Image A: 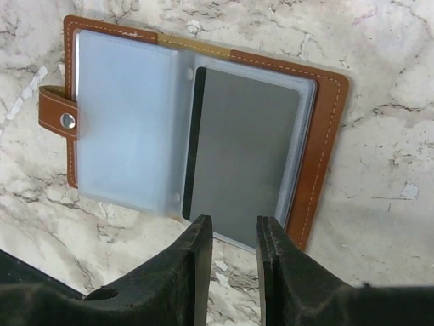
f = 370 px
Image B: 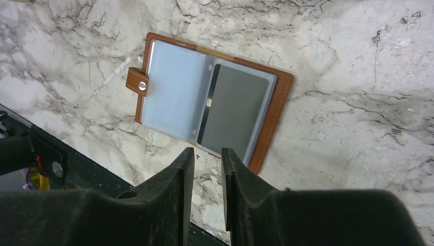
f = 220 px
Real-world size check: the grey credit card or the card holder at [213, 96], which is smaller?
the grey credit card

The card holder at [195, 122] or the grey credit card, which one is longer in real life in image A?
the card holder

